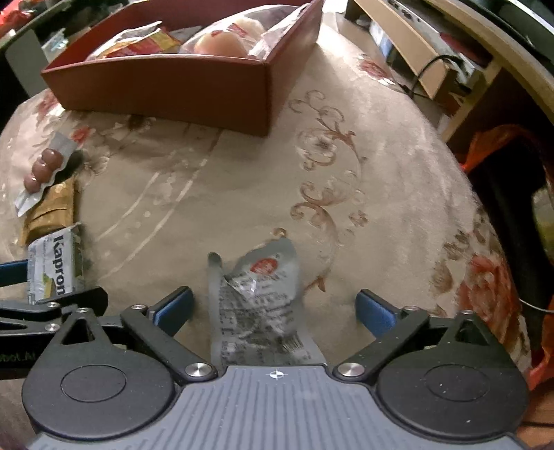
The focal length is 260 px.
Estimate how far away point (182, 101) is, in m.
0.17
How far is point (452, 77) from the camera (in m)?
0.21
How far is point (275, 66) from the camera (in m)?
0.14
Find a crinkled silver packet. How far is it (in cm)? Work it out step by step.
Location: (260, 297)
Endpoints: (210, 319), (300, 299)
Size in the image = sqrt((300 - 210)^2 + (319 - 299)^2) = 92 px
True size: about 5.5 cm
Depth = focal length * true size / size in the image = 260 * 5.5 / 92 = 15.5 cm
